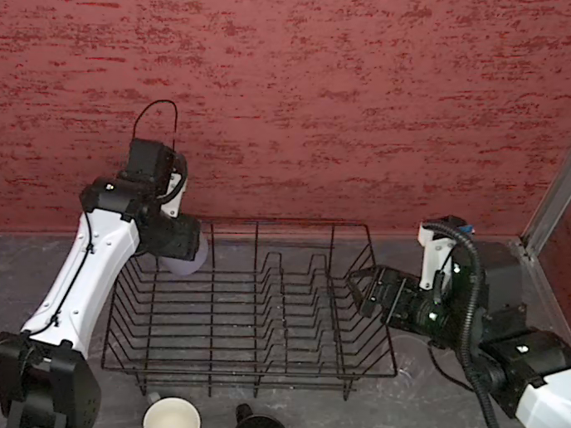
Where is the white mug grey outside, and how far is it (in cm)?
(168, 422), 90.9 cm
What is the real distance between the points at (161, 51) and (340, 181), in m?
0.420
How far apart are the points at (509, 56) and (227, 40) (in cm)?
45.6
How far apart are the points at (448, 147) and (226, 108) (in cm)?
41.9
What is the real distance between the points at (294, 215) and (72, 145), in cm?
45.6
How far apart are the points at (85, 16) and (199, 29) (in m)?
0.173
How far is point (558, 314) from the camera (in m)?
1.197
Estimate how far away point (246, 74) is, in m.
0.985
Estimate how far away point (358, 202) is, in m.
1.202
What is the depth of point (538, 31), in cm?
94.2
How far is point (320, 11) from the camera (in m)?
0.906
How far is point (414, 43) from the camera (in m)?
0.950
